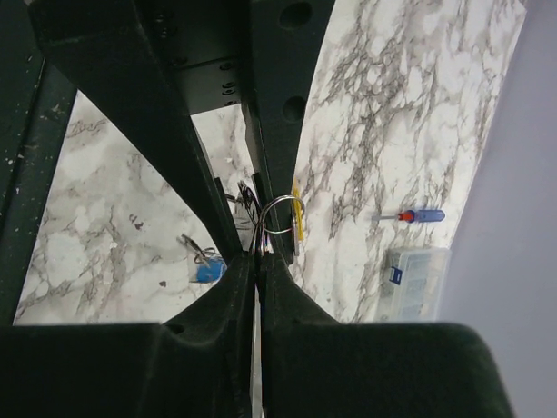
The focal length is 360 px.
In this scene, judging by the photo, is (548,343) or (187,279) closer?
(187,279)

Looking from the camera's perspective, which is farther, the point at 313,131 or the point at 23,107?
the point at 313,131

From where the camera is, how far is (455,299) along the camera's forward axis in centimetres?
71.3

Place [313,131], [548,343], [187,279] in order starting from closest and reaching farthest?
[187,279] < [313,131] < [548,343]

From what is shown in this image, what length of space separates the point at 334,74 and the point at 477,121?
37.3 cm

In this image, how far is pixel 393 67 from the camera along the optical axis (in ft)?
1.829

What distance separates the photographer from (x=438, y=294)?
69.7 cm

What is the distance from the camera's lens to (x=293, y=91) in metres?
0.106

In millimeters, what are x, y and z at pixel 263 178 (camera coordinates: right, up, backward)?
(-5, 11, -132)

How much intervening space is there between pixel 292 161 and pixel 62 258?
1.121 feet

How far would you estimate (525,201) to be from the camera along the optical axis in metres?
0.652

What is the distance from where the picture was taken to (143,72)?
8.5 centimetres

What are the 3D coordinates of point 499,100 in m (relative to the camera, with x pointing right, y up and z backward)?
(0.454, 0.223, -0.728)

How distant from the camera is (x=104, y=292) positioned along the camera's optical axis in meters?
0.398

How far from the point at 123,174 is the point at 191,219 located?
3.72 inches

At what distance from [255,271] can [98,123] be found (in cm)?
32.1

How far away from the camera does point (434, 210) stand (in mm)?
681

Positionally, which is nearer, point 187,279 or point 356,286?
point 187,279

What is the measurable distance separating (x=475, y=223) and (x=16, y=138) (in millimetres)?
759

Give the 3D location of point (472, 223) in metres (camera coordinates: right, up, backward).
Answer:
(0.397, -0.029, -0.722)

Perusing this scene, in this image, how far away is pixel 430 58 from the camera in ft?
1.957

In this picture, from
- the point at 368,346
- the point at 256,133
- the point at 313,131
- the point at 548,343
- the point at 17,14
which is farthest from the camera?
the point at 548,343

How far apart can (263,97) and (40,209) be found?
13.53 inches
